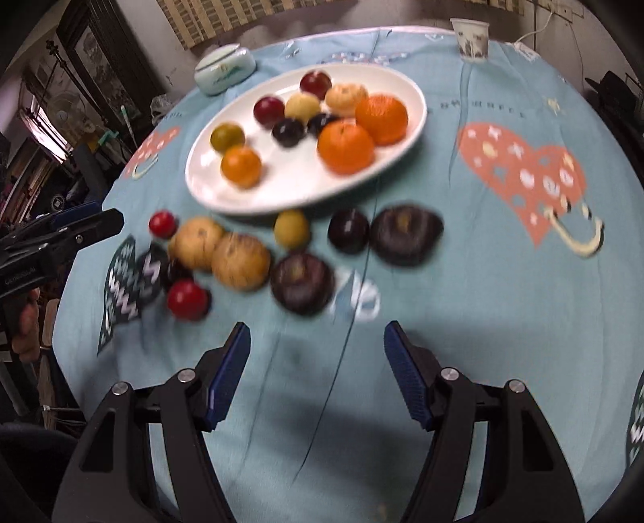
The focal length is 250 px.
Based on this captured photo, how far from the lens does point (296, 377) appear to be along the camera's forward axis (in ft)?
0.457

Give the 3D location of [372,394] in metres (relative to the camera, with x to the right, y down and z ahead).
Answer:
(0.030, 0.075, 0.125)

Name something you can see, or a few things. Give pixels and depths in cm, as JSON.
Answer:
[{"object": "dark purple fruit", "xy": [302, 282], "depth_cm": 14.7}]

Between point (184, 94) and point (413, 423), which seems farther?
point (184, 94)

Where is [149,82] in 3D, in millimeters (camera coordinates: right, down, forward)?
(-1055, -1122, 943)

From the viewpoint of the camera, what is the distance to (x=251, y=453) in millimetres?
120

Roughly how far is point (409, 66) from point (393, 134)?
0.230 m

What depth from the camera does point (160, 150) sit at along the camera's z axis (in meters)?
0.340

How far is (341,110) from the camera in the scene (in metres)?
0.212

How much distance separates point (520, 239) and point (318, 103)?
22.2cm

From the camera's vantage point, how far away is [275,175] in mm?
215

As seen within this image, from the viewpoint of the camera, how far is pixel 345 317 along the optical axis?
15.0cm

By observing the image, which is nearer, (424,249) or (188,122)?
(424,249)

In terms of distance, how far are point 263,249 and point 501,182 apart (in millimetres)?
196

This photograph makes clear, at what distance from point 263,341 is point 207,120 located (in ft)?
1.219

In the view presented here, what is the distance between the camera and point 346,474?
0.104m

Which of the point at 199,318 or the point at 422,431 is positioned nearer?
the point at 422,431

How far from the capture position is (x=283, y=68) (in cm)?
35.8
